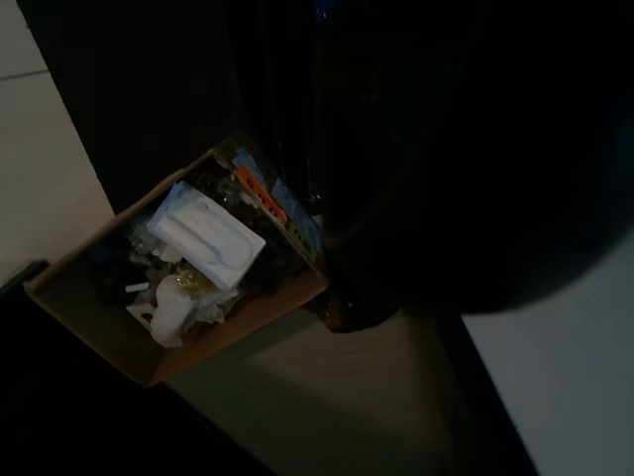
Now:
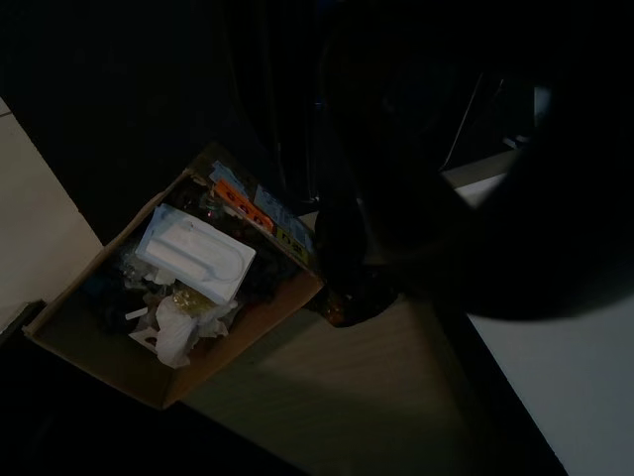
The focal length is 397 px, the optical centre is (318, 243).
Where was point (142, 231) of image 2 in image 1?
[156, 205]
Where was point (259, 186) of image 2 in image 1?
[278, 180]
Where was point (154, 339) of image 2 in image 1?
[150, 316]
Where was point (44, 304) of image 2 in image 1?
[47, 264]
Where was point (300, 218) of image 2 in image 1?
[313, 218]
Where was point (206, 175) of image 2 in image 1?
[229, 158]
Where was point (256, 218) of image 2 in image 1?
[271, 209]
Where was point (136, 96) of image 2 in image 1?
[171, 72]
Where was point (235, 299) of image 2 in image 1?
[237, 288]
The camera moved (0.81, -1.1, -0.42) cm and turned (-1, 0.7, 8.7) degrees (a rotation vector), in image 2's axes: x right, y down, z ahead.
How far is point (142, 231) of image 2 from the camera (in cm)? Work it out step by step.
Match in image 1: (156, 205)
Lens distortion: small
Corrected for the turn = (156, 205) rotated by (1, -0.7, -8.7) degrees = (146, 223)
Shift in y = 223 - 231 = -8 px, too small to triangulate
Depth ≈ 60.6 cm
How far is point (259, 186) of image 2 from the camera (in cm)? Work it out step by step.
Match in image 1: (278, 180)
Lens distortion: small
Corrected for the turn = (278, 180) rotated by (1, -0.7, -8.7) degrees = (263, 180)
Shift in y = 180 - 186 = -6 px, too small to triangulate
Depth ≈ 67.7 cm
